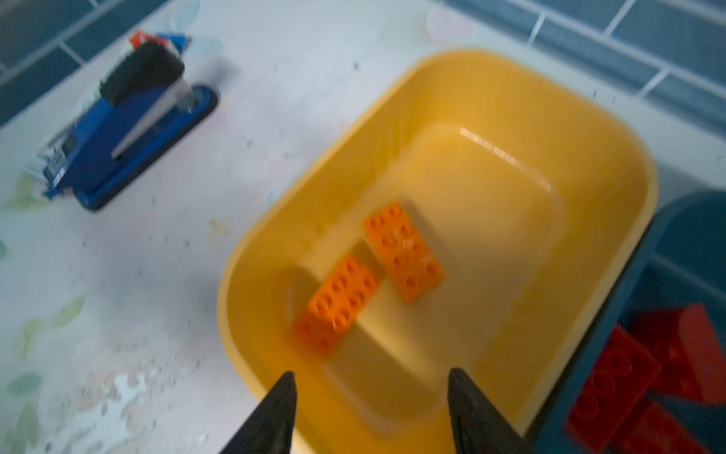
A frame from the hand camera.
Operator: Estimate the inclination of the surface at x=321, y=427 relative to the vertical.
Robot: 4 deg
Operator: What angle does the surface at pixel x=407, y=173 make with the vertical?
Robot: 84 deg
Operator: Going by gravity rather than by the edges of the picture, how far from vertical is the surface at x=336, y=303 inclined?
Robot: 79 deg
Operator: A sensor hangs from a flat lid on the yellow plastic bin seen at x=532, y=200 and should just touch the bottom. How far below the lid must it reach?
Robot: 6.7 centimetres
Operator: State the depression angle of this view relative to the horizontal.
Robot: 68 deg
